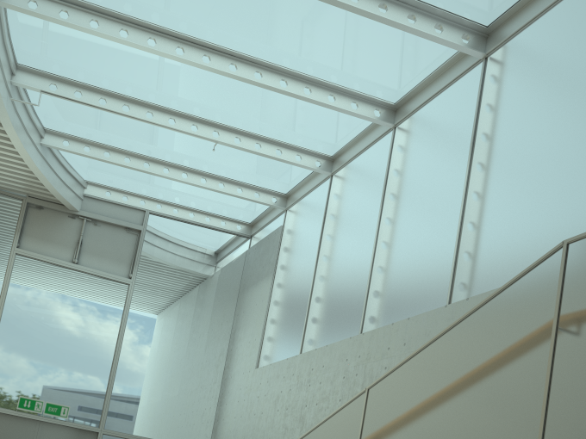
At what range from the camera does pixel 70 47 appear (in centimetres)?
894

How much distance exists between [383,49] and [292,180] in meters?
3.74

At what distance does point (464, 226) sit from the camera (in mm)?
7078

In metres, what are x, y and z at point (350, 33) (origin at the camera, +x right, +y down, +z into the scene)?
(0.56, -1.80, 8.09)

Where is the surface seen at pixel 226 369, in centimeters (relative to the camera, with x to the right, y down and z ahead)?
(-117, 260, 1274)

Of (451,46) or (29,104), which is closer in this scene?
(451,46)

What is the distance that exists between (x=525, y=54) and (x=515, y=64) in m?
0.12

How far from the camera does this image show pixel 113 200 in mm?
12969

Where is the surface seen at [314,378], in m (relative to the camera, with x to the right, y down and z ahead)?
(0.29, 1.95, 9.03)

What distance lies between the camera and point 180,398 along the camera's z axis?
487 inches

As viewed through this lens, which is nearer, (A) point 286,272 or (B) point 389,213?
(B) point 389,213

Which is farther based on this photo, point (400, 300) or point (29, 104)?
point (29, 104)

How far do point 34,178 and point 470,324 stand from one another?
31.1 ft

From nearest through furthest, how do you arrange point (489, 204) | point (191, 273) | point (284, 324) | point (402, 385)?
1. point (402, 385)
2. point (489, 204)
3. point (284, 324)
4. point (191, 273)

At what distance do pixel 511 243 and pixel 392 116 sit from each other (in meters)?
3.39

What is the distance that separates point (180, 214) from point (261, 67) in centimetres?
512

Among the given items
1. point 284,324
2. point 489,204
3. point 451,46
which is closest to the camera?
point 489,204

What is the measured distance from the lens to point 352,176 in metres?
10.1

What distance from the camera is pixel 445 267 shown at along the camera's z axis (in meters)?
7.12

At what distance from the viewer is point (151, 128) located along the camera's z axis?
10652 millimetres

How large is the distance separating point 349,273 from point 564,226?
3.71m

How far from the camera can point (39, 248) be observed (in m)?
12.3

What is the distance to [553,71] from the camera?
21.8 ft
